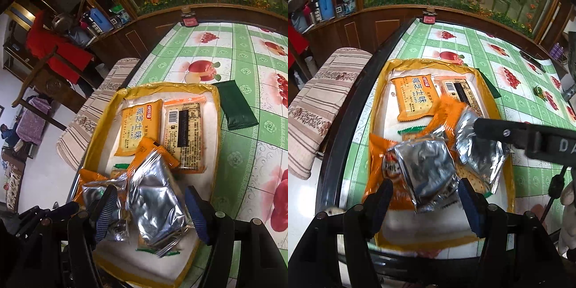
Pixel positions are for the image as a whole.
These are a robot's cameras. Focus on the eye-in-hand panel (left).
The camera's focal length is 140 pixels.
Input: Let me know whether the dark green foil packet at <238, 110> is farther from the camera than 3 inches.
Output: Yes
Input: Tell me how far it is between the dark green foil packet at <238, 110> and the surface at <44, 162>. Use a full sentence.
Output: A straight line from the dark green foil packet at <238, 110> to the surface at <44, 162> would be 115.0 inches long.
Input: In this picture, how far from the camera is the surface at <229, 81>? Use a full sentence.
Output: The surface at <229, 81> appears at a camera distance of 7.6 inches.
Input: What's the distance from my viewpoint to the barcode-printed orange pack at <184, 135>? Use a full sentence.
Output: By my estimate, the barcode-printed orange pack at <184, 135> is 7.0 inches from the camera.
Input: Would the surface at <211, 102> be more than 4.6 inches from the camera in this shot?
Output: Yes
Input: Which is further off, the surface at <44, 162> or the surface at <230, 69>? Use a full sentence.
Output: Checking the surface at <44, 162> against the surface at <230, 69>, the farther from the camera turns out to be the surface at <44, 162>.
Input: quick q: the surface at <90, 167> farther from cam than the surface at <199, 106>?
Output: Yes
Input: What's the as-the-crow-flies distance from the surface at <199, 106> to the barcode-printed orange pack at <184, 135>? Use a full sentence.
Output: The direct distance between the surface at <199, 106> and the barcode-printed orange pack at <184, 135> works out to 2.0 inches.
